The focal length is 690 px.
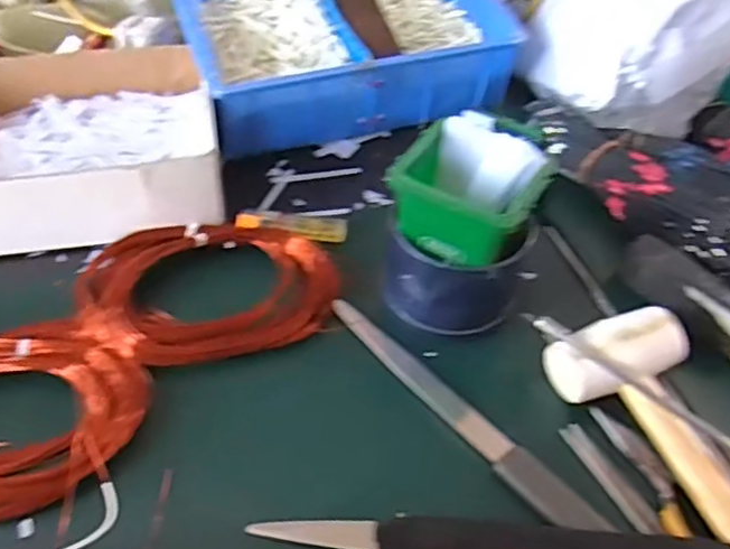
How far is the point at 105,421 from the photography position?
42.4 centimetres

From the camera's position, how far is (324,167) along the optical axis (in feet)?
2.081

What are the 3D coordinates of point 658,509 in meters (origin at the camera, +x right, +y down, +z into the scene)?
(0.173, 0.139, 0.417)

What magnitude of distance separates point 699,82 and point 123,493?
55.6 centimetres

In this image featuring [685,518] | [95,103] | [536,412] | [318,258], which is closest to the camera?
[685,518]

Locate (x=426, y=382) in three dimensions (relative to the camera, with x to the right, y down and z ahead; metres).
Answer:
(0.041, 0.074, 0.473)

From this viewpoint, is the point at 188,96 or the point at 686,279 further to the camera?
the point at 188,96

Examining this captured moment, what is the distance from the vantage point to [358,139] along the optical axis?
65.5cm

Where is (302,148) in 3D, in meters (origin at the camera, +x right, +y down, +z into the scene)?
(-0.060, -0.120, 0.652)

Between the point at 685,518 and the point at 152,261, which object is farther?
the point at 152,261

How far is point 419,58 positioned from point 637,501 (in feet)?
1.308

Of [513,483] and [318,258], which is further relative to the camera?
[318,258]

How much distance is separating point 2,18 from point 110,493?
1.779 feet

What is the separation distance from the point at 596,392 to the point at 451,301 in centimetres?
11.1

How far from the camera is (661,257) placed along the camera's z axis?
20.29 inches

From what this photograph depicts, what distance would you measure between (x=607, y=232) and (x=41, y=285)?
1.531 ft

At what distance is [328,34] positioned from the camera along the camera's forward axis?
0.661 meters

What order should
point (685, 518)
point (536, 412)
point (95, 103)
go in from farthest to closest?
point (95, 103) → point (536, 412) → point (685, 518)

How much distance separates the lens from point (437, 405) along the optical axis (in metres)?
0.459

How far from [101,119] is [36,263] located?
0.485 feet

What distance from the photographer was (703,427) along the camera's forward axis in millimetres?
436

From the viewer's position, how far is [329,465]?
0.432 metres

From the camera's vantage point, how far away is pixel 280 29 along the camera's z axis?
2.207ft
